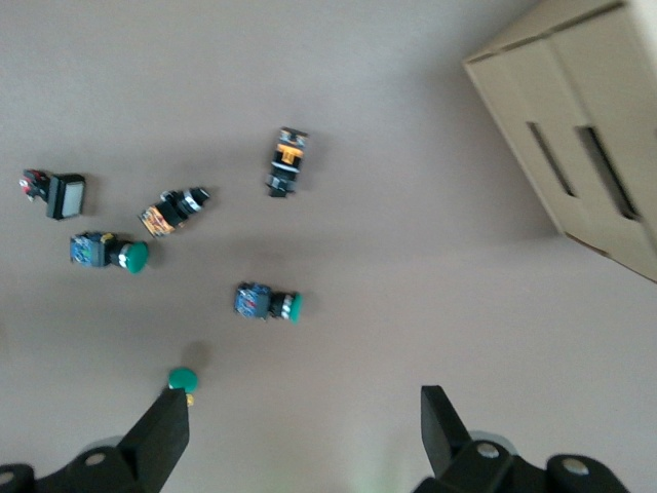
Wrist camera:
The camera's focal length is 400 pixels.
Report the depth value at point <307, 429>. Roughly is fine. About 0.58 m from the camera.
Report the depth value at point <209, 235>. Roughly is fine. About 0.48 m from the camera.
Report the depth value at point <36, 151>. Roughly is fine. About 0.45 m from the camera.
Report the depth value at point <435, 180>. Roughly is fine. About 0.46 m from the camera.
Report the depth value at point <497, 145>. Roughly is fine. About 0.45 m from the camera.
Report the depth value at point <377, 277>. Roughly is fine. About 0.50 m from the camera.
